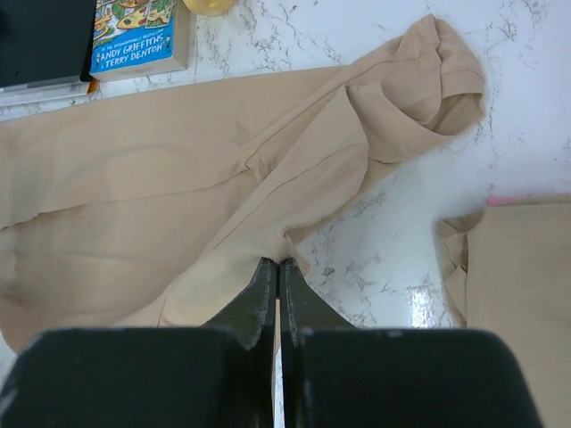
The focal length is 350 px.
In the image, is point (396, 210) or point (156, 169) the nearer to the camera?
point (396, 210)

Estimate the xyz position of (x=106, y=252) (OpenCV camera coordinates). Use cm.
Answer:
(-21.9, 4.7, 42.9)

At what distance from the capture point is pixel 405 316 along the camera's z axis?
329mm

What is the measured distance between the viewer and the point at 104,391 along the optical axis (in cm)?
3.1

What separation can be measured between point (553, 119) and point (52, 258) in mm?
585

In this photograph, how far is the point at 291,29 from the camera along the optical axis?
399mm

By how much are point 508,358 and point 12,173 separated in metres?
0.60

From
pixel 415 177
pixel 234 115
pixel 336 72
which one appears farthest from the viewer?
pixel 234 115

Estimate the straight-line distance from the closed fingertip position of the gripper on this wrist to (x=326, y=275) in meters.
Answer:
0.21

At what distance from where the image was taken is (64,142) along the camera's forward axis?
1.522 ft

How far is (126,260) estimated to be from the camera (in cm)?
41.9

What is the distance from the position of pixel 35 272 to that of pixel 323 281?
384 mm

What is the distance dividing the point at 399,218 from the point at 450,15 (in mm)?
215

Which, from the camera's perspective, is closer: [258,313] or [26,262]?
[258,313]

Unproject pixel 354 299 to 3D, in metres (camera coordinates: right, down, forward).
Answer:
(0.070, 0.083, 0.344)

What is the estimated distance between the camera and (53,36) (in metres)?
0.47

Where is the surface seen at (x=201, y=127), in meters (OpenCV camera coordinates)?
(-0.097, -0.102, 0.410)

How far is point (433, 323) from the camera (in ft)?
1.06

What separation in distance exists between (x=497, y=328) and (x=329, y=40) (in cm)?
32.6

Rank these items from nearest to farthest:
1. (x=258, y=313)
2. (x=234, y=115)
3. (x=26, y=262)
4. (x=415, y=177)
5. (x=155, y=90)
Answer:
(x=258, y=313) < (x=415, y=177) < (x=234, y=115) < (x=155, y=90) < (x=26, y=262)

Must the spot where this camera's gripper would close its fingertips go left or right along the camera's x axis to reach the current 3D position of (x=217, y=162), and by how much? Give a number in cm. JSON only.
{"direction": "left", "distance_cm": 7.3}

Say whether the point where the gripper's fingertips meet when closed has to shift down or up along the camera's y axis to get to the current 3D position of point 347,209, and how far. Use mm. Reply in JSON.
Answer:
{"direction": "up", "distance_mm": 26}

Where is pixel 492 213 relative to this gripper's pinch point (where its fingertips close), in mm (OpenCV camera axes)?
(169, -22, 128)

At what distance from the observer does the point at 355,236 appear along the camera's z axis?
0.35m

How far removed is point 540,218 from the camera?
266 millimetres

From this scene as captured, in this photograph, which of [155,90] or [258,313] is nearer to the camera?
[258,313]

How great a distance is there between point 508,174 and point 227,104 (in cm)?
30.0
